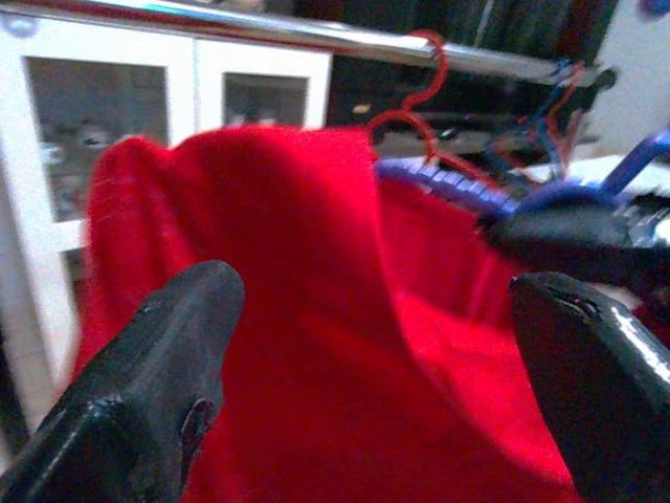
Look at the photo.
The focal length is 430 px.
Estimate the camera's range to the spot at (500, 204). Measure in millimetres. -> 160 millimeters
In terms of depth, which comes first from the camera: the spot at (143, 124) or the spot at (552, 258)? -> The spot at (552, 258)
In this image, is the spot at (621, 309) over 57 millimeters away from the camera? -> Yes
